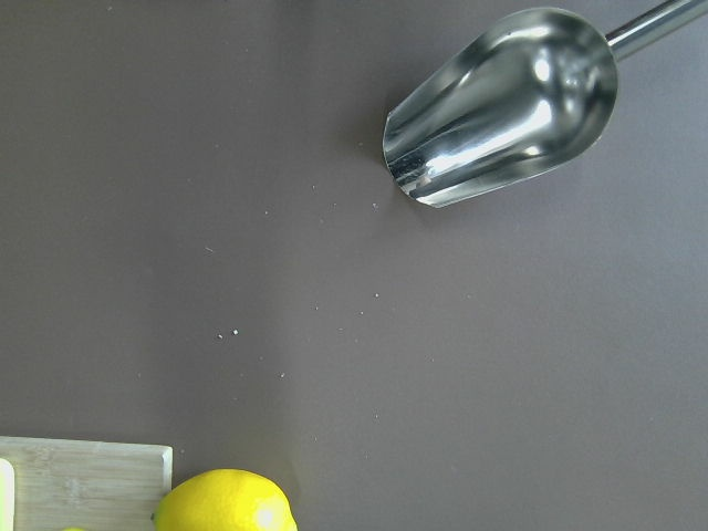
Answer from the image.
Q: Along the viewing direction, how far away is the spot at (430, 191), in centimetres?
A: ~34.2cm
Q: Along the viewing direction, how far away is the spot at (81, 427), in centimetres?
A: ~36.2cm
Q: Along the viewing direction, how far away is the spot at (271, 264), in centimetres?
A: ~35.7cm
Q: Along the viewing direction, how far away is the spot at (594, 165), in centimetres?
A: ~35.6cm
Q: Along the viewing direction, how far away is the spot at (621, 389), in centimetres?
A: ~36.7cm
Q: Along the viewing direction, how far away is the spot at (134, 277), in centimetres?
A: ~35.6cm
